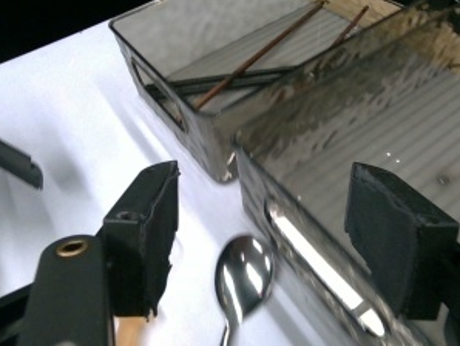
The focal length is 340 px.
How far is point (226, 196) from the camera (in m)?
0.25
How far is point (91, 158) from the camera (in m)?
0.29
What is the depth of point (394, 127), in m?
0.28
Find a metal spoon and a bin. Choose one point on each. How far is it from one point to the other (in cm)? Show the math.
Metal spoon: at (243, 280), depth ≈ 20.2 cm
Bin: at (212, 68), depth ≈ 34.9 cm
Gap in the image plane ≈ 17.0 cm
Depth gap = 34.9 − 20.2 = 14.7 cm
Total distance = √(gap in the image plane² + depth gap²) = √(17.0² + 14.7²) = 22.5 cm
